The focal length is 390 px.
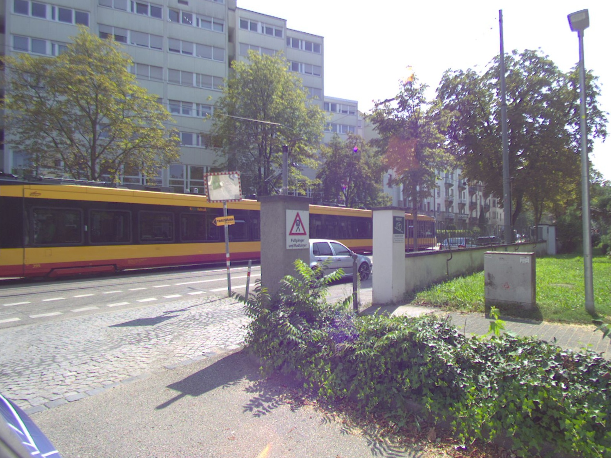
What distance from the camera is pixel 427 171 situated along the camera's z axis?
18.4 m

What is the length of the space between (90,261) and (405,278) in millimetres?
11797

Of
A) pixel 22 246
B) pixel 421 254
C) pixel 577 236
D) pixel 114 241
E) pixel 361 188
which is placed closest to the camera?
pixel 421 254

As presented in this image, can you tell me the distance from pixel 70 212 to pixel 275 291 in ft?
26.3

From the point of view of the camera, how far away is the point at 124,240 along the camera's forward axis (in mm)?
15330

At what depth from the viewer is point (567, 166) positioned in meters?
25.7

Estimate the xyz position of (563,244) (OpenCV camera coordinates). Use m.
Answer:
(16.61, 0.95, 24.09)

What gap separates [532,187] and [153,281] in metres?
24.7

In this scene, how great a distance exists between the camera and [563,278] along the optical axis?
993 cm

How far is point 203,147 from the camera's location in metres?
37.4

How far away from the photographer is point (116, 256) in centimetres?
1511

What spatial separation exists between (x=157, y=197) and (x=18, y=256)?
507 centimetres

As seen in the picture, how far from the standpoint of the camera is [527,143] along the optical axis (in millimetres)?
29092

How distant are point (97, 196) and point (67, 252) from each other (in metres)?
2.17

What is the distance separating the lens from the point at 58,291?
11810mm

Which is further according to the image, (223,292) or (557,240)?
(557,240)

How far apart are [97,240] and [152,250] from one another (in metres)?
2.05

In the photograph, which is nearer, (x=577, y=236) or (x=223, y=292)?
(x=223, y=292)

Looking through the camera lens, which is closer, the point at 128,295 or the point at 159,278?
the point at 128,295

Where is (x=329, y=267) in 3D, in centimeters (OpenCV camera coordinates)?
(30, 44, 462)

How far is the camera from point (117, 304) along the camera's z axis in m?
9.75

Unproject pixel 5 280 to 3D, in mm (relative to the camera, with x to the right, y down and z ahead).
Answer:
(-10079, 1674, 13737)

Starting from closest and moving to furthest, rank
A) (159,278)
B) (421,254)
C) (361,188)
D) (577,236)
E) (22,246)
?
(421,254), (22,246), (159,278), (577,236), (361,188)
